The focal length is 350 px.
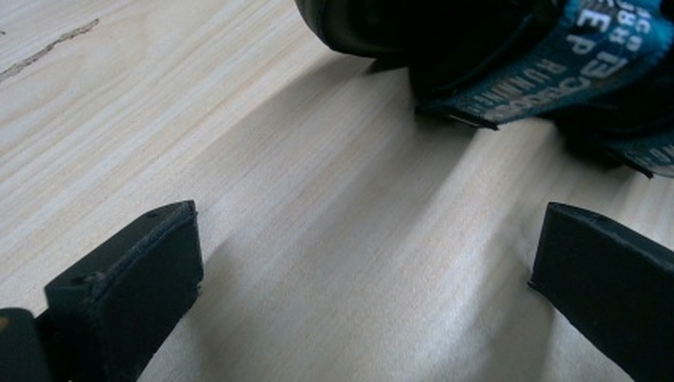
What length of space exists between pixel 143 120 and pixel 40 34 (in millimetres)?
71

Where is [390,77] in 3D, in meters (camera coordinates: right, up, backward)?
(0.022, 0.045, -0.137)

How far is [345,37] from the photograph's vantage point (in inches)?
3.85

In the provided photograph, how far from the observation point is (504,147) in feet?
0.402

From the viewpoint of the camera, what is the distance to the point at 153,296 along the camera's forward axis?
66 millimetres

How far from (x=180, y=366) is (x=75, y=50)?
0.442 feet

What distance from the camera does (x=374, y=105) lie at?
0.428ft

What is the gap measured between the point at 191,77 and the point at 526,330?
5.70 inches

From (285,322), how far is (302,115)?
72 millimetres

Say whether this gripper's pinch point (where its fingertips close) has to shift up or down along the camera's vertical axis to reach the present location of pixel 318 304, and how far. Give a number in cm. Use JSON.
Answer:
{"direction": "down", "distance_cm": 2.6}

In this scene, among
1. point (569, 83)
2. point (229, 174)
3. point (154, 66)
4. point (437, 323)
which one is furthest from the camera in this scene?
point (154, 66)

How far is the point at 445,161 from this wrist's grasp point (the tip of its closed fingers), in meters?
0.033

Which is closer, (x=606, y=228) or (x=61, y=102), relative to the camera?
(x=606, y=228)

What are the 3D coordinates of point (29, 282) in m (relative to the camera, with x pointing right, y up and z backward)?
(-0.090, -0.027, -0.101)

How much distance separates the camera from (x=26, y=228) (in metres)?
0.108

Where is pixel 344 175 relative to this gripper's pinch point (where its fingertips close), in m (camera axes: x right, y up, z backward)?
(-0.008, 0.012, -0.004)

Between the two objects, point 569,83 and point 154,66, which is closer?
point 569,83

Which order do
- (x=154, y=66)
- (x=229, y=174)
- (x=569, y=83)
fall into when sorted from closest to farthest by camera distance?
(x=569, y=83) < (x=229, y=174) < (x=154, y=66)

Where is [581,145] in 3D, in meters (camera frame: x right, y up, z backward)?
(0.089, 0.016, -0.123)

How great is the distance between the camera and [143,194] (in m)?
0.113

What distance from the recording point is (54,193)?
0.113m

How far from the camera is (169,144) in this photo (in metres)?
0.122

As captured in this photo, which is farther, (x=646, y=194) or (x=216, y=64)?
(x=216, y=64)

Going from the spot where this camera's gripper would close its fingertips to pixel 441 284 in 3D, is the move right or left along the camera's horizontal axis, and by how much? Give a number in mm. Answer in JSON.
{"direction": "right", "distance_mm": 20}

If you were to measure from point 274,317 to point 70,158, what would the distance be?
9.2cm

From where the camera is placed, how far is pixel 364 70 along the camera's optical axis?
13.8 centimetres

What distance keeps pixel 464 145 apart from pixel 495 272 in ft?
0.149
